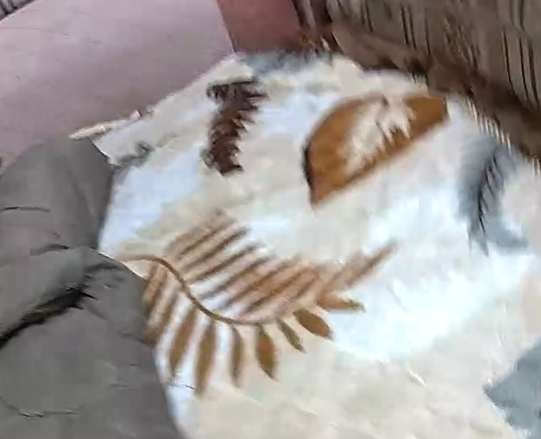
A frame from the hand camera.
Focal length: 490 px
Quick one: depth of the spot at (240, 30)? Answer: around 606 millimeters
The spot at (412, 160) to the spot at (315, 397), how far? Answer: around 202 millimeters
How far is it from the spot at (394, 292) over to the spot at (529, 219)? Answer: around 101 millimeters
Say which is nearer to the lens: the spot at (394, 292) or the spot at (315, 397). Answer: the spot at (315, 397)
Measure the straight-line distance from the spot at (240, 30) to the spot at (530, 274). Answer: around 499 millimeters
